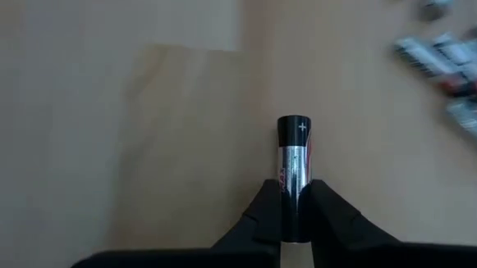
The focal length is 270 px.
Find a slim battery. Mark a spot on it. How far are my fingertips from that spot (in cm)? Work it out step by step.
Where the fingertips would meet: pixel (290, 191), depth ~ 10.9 cm
Slim battery: pixel (442, 72), depth ~ 12.4 cm
Forward = object depth - fingertip depth = 12.4 - 10.9 = 1.5 cm
Right of the fingertips ~ 7.3 cm
Down from the fingertips ~ -5.3 cm
Total distance = sqrt(forward**2 + right**2 + down**2) = sqrt(1.5**2 + 7.3**2 + (-5.3)**2) = 9.1 cm
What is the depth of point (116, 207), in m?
0.095
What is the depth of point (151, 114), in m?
0.104
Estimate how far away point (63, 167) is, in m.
0.095
